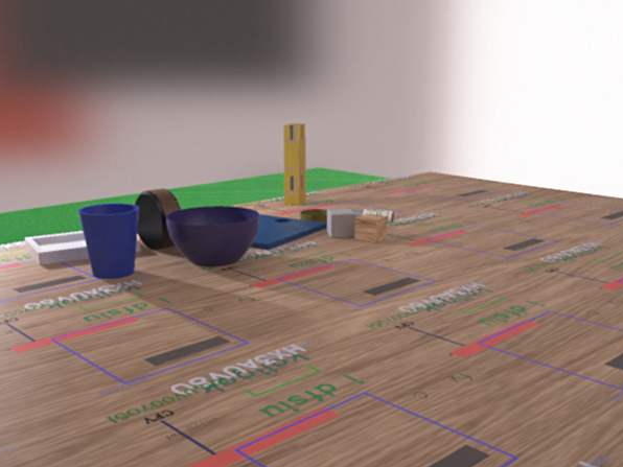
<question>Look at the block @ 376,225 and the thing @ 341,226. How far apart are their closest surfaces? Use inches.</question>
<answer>0.3 inches.</answer>
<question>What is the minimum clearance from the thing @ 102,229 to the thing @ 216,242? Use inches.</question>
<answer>1.6 inches.</answer>
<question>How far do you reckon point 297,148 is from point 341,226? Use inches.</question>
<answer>10.7 inches.</answer>
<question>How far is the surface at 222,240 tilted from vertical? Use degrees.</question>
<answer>16 deg.</answer>
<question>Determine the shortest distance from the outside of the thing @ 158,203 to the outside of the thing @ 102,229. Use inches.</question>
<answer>2.6 inches.</answer>
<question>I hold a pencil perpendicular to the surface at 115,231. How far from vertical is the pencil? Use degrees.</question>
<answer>82 deg.</answer>
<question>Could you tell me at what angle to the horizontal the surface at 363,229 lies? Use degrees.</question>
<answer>90 deg.</answer>
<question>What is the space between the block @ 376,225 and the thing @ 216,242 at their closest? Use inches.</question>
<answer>6.5 inches.</answer>
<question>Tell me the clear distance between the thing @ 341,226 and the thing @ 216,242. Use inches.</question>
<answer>5.6 inches.</answer>
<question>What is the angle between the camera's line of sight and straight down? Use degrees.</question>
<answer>77 deg.</answer>
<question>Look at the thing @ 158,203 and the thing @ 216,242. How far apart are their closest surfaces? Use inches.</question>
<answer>0.2 inches.</answer>
